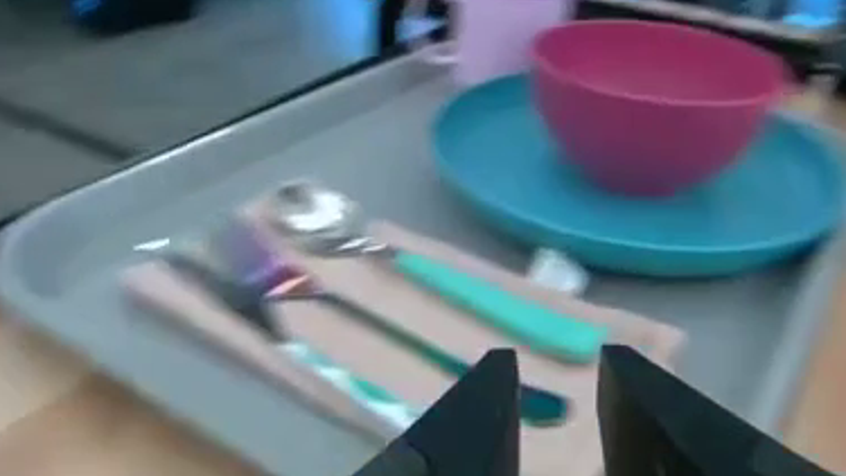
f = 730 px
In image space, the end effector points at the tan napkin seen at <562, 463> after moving down.
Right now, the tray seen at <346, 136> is 16.8 inches from the gripper tips.
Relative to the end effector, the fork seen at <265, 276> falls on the left.
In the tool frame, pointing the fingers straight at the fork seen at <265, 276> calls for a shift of 5.0 inches to the left and 3.1 inches down.
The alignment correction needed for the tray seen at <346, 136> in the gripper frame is 4.7 inches to the left and 1.6 inches down.
